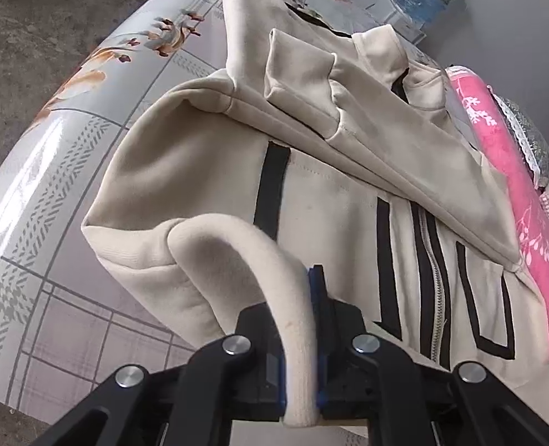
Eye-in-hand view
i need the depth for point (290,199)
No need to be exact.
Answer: Around 9 in
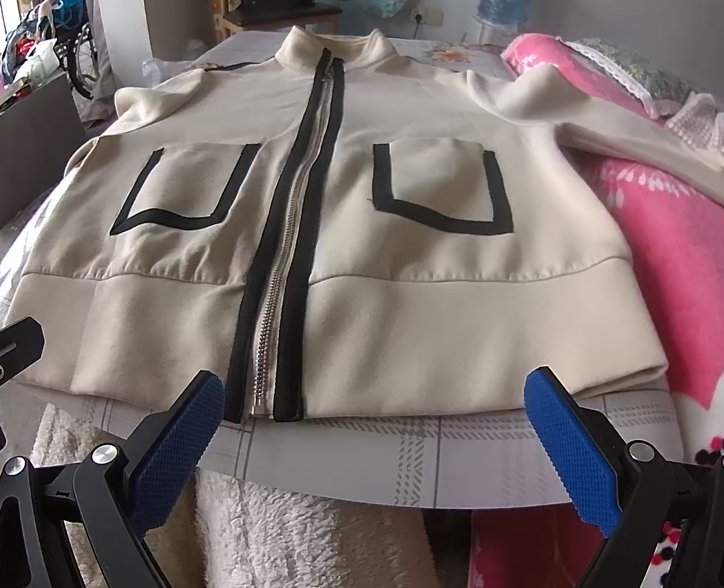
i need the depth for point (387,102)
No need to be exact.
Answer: Around 15 in
